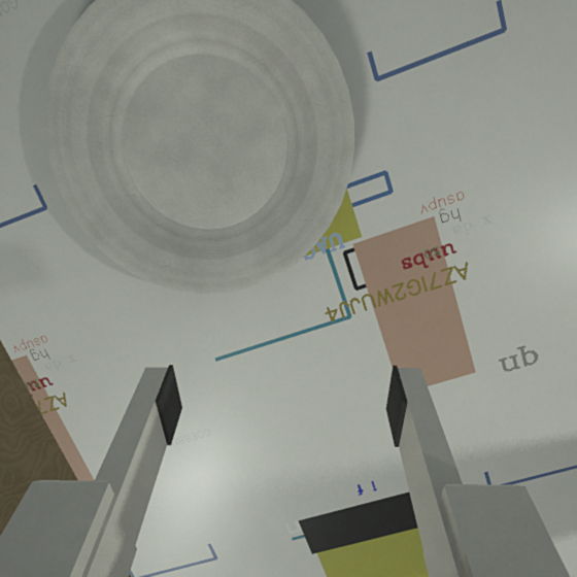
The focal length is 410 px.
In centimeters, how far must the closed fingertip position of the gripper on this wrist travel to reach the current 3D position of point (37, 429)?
73.8

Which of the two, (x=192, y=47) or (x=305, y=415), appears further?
(x=305, y=415)

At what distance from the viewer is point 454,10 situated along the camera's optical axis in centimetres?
22.6

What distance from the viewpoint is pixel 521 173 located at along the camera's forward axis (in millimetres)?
246

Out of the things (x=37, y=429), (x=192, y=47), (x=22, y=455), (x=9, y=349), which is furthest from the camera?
(x=37, y=429)

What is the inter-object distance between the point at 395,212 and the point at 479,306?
0.084 m

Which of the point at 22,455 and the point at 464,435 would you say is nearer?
the point at 464,435

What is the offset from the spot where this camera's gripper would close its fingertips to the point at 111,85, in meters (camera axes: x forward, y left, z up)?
(0.104, 0.099, 0.147)

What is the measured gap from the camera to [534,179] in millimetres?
246

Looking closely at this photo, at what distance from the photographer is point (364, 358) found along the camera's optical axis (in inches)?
11.01

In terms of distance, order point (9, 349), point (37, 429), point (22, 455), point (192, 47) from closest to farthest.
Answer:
point (192, 47), point (9, 349), point (22, 455), point (37, 429)

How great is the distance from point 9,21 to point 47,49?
2.5cm

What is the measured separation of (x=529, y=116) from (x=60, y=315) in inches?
12.61

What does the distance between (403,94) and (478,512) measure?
223mm

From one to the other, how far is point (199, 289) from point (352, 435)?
15.2cm

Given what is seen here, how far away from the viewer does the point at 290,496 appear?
31.0 centimetres

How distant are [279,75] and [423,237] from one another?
128mm

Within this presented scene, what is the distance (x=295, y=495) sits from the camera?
31.0cm

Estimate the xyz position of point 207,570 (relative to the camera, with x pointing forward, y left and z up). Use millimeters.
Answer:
(331, 65, -227)

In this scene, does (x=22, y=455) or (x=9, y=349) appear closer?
(x=9, y=349)

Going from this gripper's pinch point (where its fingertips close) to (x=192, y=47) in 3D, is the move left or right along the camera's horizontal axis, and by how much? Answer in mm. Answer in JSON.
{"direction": "left", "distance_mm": 52}

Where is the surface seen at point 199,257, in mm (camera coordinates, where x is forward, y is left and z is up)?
(255, 55, 19)

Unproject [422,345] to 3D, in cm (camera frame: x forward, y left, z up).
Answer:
(27.6, -9.0, -3.8)

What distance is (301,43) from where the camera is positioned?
219 mm

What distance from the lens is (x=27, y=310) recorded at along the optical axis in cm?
28.1

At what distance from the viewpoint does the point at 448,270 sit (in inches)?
10.32

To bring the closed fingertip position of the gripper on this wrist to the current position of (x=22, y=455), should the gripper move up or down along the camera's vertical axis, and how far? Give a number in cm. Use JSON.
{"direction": "down", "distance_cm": 23.4}
